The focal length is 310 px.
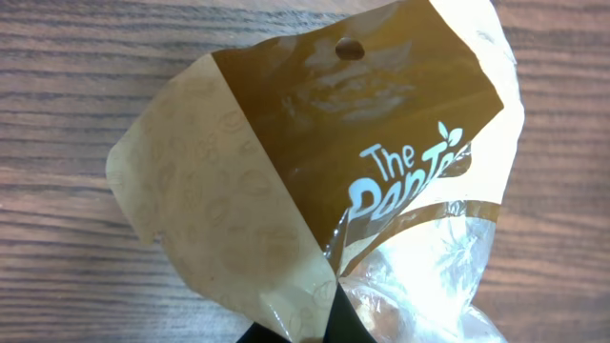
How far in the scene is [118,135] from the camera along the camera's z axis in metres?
0.124

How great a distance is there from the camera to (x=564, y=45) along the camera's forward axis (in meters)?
0.166

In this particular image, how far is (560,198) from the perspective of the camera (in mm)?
186

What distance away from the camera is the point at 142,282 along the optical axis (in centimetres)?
13.6

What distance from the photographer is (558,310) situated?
0.203 meters

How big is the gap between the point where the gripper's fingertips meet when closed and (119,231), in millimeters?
86

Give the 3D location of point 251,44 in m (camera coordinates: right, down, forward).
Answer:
(-0.023, -0.054, 0.129)

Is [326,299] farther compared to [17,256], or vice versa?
[17,256]

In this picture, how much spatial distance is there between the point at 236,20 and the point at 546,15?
0.159 meters

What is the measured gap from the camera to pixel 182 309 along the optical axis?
0.468 ft

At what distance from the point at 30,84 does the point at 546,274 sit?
285mm

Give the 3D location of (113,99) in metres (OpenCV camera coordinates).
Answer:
(-0.076, -0.029, 0.121)

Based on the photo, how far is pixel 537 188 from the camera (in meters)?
0.180

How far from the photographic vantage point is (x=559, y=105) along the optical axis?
0.173 m

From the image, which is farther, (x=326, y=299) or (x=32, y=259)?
(x=32, y=259)

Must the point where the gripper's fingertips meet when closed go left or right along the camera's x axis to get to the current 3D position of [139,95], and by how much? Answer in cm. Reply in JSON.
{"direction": "left", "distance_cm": 6.5}

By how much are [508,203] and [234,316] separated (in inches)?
6.38

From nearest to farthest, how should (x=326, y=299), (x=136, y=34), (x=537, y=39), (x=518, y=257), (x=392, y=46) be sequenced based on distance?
1. (x=326, y=299)
2. (x=392, y=46)
3. (x=136, y=34)
4. (x=537, y=39)
5. (x=518, y=257)

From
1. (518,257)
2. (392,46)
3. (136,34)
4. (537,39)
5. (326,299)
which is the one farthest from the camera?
(518,257)

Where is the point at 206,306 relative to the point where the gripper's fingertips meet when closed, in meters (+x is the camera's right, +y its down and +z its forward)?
(-0.046, 0.029, 0.050)

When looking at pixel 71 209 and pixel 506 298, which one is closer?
pixel 71 209

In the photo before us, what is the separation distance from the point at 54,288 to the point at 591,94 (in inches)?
11.39

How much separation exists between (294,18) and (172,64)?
54 millimetres

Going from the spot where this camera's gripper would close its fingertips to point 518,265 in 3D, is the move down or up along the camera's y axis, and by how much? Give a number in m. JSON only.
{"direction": "down", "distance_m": 0.023}

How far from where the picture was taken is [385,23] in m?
0.094

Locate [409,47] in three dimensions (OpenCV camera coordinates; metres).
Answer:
(0.032, -0.038, 0.094)

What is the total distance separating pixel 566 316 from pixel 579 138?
0.397 feet
